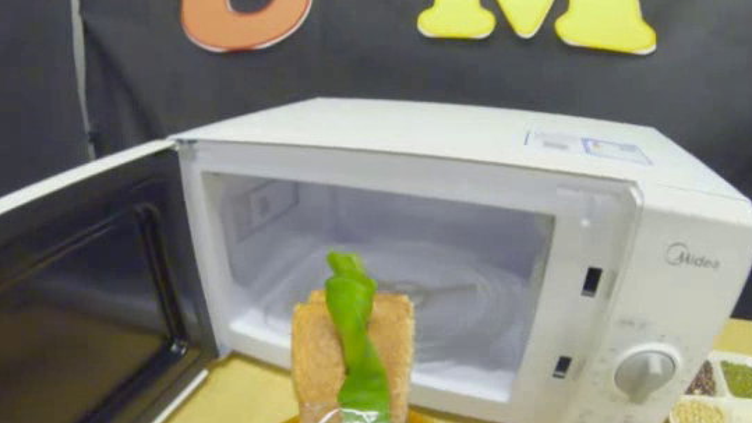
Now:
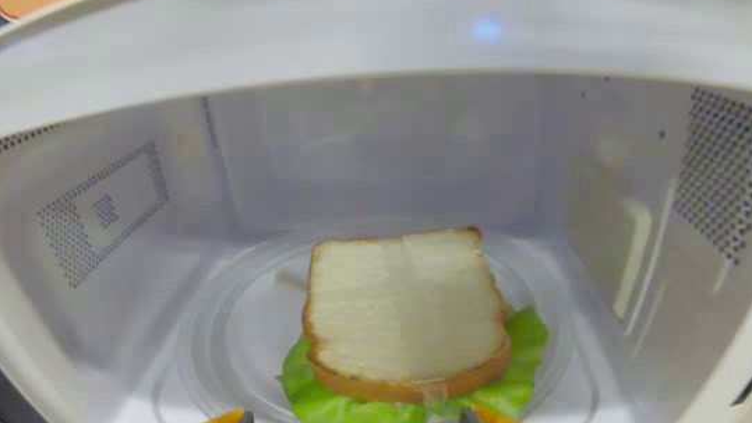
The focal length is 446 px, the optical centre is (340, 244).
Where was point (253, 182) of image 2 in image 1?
[355, 203]
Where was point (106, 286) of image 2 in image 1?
[256, 246]
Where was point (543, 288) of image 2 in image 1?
[508, 298]
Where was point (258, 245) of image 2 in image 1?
[347, 244]
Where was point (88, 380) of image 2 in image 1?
[236, 294]
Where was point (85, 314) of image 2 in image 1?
[242, 257]
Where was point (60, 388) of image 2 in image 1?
[220, 289]
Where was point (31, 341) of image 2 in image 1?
[217, 260]
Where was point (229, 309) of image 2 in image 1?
[320, 276]
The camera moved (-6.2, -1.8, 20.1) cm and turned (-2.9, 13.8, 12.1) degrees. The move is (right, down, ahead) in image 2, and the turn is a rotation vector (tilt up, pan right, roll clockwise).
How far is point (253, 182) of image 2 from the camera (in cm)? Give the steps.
Match in image 1: (355, 203)
Lens distortion: too large to triangulate
Depth ~ 37.5 cm
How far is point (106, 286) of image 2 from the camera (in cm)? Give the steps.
Match in image 1: (256, 246)
Lens distortion: too large to triangulate
Depth ~ 23.5 cm
